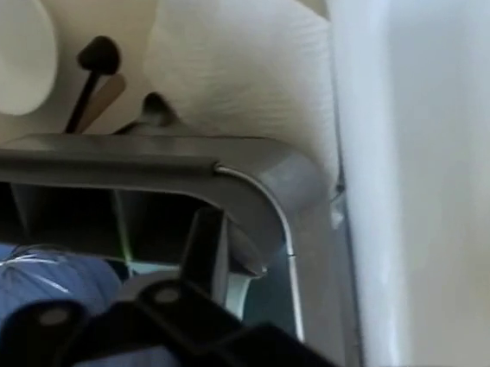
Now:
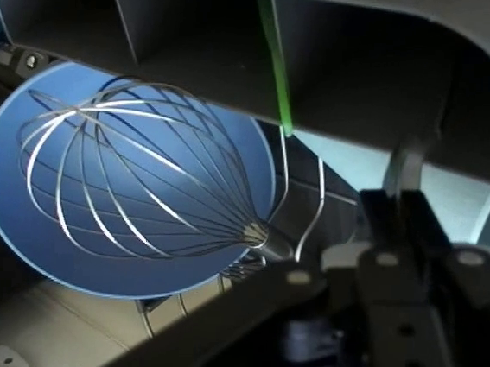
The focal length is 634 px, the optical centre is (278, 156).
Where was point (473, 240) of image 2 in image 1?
[239, 312]
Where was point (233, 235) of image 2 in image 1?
hidden
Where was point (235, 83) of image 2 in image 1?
[96, 241]
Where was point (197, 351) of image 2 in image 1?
on the gripper
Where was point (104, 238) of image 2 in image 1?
out of view
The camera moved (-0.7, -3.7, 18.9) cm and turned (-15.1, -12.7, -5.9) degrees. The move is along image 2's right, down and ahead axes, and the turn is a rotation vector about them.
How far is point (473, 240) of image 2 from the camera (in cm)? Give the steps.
In image 1: (239, 312)
Lens distortion: small
Without the rotation = (239, 312) rotated by (15.1, 12.7, 5.9) degrees = (373, 145)
Parallax in x = 373 - 473 = -100 px
Pixels from centre = 373 - 278 = 95 px
Depth = (focal length × move right - pixels from centre × move ahead) / parallax = (634 × (-0.7) - 95 × 18.9) / (-100) = (-443.8 - 1795.5) / (-100) = -2239.3 / (-100) = 22.4 cm
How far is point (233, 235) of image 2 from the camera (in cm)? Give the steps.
In image 1: hidden, so can't triangulate
Depth by eye ≈ 38.1 cm
